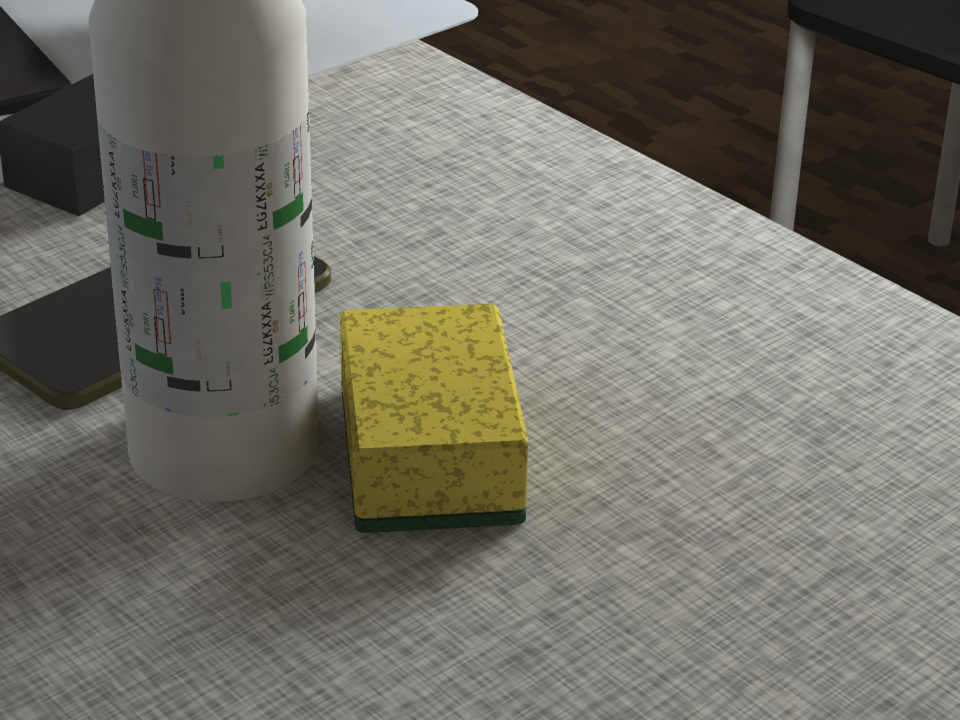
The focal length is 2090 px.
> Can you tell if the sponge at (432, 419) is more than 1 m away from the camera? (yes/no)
No
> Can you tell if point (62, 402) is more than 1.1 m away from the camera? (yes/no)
No
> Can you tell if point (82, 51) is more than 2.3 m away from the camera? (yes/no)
No
